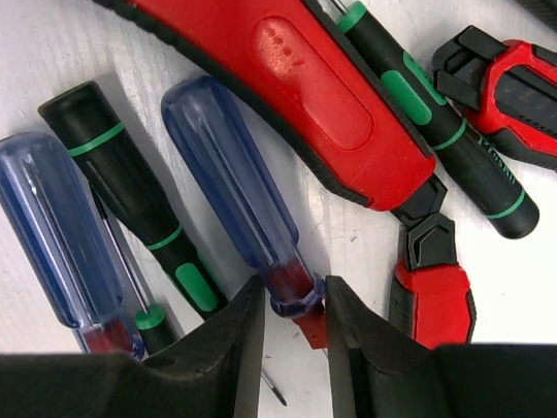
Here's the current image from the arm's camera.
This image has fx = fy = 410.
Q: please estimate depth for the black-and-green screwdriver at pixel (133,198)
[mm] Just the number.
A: 116
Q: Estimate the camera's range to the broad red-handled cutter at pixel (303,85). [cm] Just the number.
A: 10.6
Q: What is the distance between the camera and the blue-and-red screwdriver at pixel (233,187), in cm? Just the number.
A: 11.9
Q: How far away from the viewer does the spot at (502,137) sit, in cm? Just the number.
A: 12.4
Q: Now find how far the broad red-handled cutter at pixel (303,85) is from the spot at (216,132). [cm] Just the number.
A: 2.7
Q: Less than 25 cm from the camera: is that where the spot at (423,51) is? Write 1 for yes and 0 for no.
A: 1
